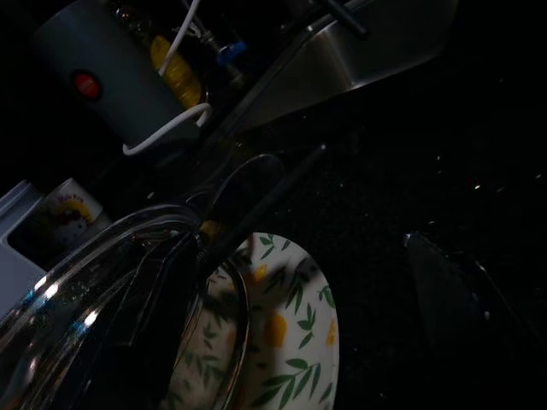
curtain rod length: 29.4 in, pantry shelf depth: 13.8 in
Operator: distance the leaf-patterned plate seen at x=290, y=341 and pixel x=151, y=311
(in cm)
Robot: 11.0
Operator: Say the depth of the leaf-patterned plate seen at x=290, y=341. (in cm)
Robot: 16.7
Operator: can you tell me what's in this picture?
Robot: it's a dimly lit kitchen counter with a decorated plate, some shiny clear items, a grey cylindrical object with a white cord nearby, and part of a metal sink.
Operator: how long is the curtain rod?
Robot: the curtain rod is 29.4 in long.
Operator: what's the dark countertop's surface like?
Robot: it's almost black with small bright specks scattered over it.
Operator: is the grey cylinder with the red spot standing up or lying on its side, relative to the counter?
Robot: it looks like it's standing upright, though the camera is tilted.
